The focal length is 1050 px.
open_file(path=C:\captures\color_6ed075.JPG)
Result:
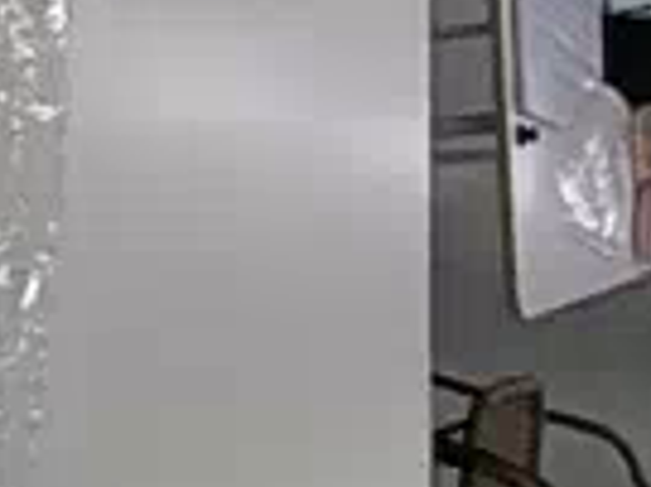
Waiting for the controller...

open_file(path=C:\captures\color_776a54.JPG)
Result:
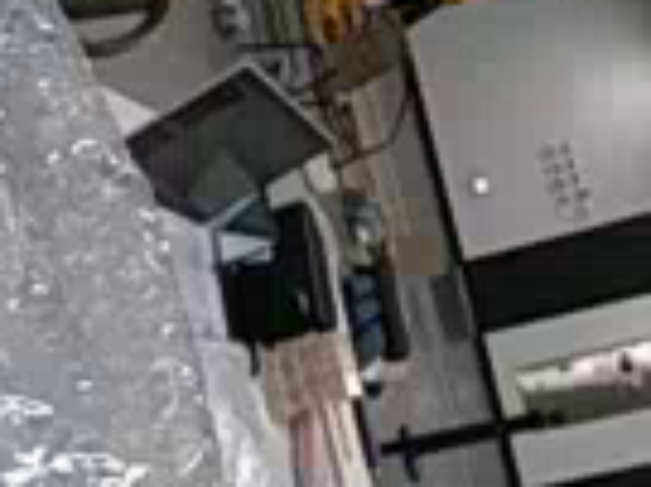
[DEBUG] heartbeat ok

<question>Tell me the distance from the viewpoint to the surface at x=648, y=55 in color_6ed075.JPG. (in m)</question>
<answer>roughly 1.48 metres</answer>
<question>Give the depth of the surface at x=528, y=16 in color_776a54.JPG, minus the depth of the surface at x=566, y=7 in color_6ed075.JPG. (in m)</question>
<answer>8.90 metres</answer>
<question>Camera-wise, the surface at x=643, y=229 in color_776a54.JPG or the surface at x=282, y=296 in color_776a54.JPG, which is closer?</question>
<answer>the surface at x=282, y=296 in color_776a54.JPG</answer>
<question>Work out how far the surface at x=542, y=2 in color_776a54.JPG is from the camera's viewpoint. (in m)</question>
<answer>roughly 10.08 metres</answer>
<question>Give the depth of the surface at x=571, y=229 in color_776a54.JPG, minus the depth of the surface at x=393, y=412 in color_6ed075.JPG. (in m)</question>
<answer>9.63 metres</answer>
